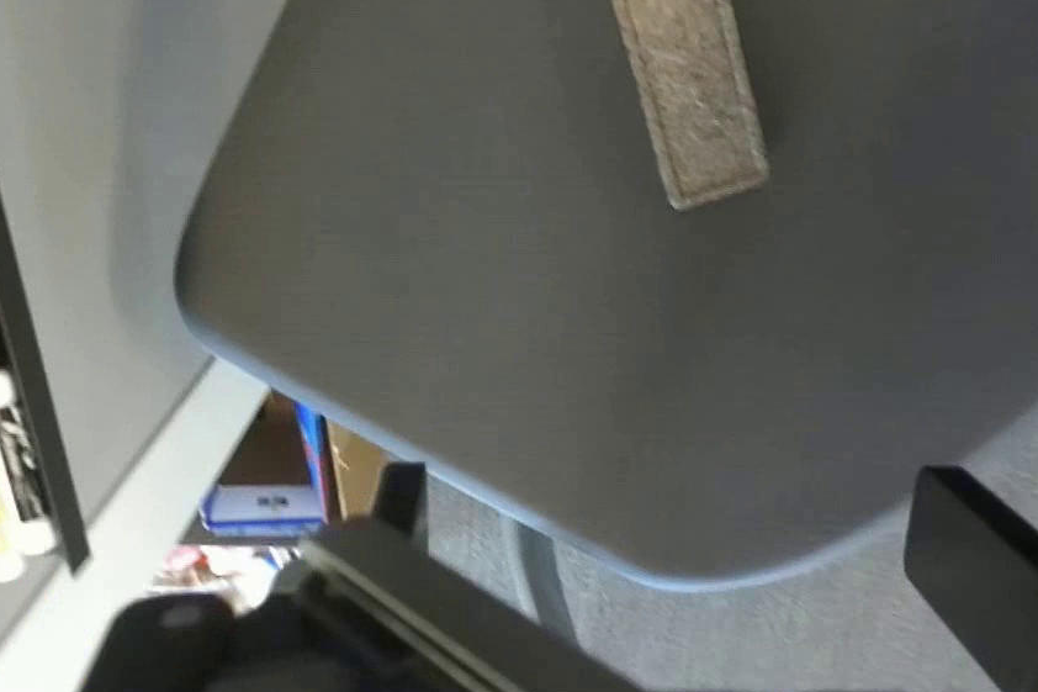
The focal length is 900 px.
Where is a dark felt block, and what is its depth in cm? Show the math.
Location: (688, 61)
Opposite edges: (634, 79), (741, 48)
Size in pixels = sqrt((741 - 634)^2 + (79 - 48)^2) = 111 px
Real size: about 5.2 cm
Depth = focal length * real size / size in pixels = 900 * 5.2 / 111 = 42.2 cm
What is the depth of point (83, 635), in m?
0.586
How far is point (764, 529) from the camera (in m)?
0.570
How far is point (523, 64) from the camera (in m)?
0.461
